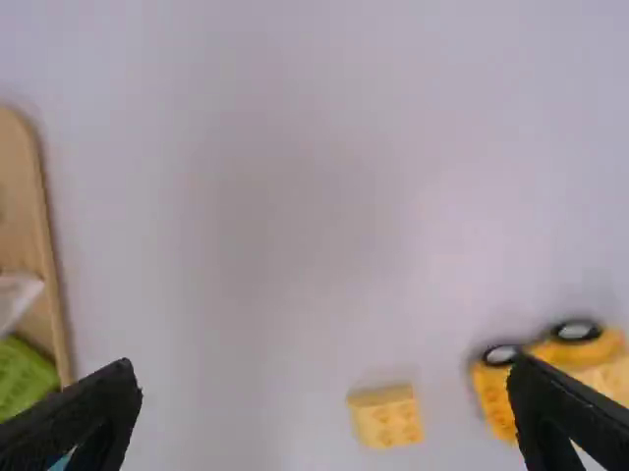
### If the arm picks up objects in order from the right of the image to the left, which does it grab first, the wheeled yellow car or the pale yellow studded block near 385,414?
the wheeled yellow car

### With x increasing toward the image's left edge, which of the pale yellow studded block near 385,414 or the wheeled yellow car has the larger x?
the pale yellow studded block

